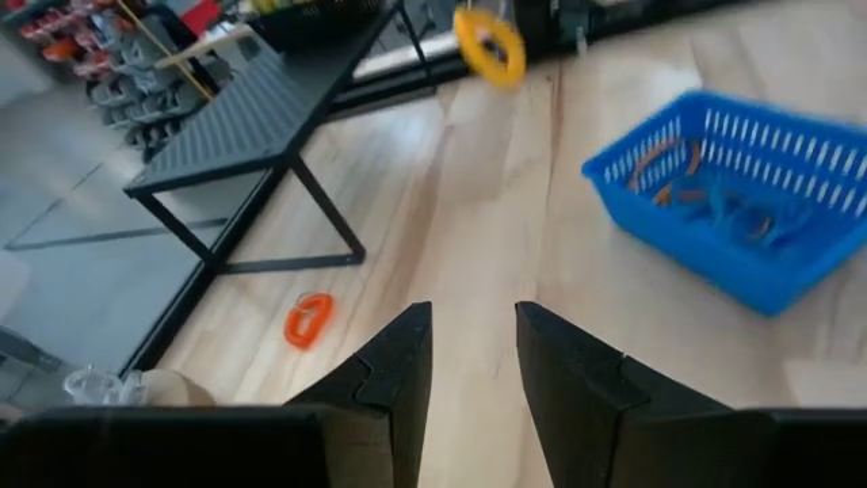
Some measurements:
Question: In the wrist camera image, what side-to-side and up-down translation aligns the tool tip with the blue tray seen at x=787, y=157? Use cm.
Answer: 22.0 to the right, 1.4 up

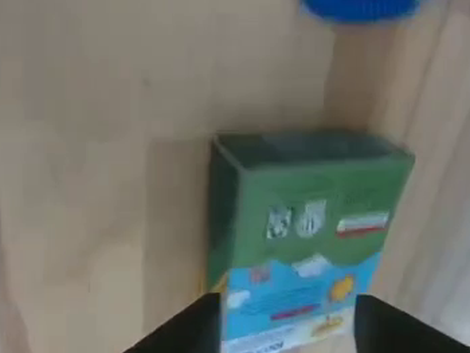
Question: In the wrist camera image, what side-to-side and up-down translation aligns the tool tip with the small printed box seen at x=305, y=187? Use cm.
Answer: 0.6 to the right, 1.9 up

